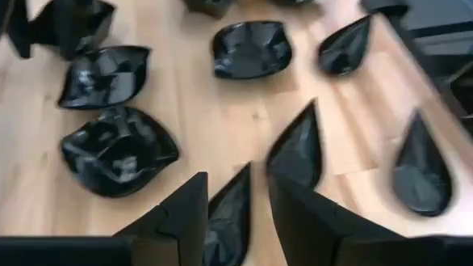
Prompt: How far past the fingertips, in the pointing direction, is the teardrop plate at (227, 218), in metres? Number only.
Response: 0.081

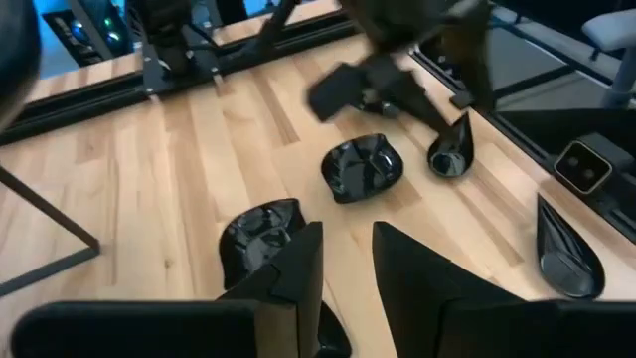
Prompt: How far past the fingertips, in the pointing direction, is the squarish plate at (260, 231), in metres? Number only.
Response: 0.186

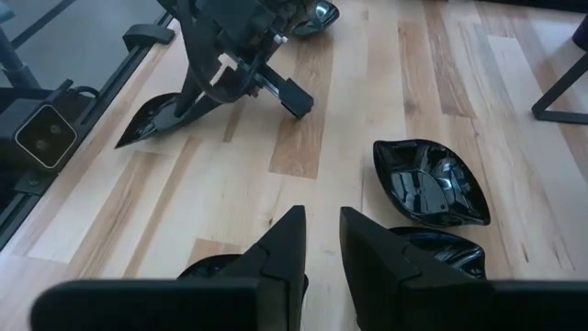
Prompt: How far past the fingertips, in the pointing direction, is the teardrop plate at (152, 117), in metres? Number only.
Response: 0.199

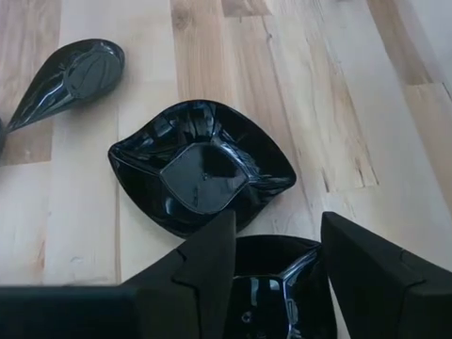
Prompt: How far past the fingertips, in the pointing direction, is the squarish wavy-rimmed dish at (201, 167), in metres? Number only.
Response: 0.077

